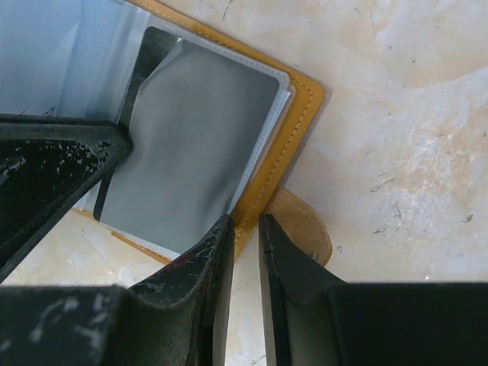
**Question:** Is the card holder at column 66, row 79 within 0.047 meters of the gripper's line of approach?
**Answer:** no

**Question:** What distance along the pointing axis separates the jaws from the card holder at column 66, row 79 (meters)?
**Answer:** 0.051 meters

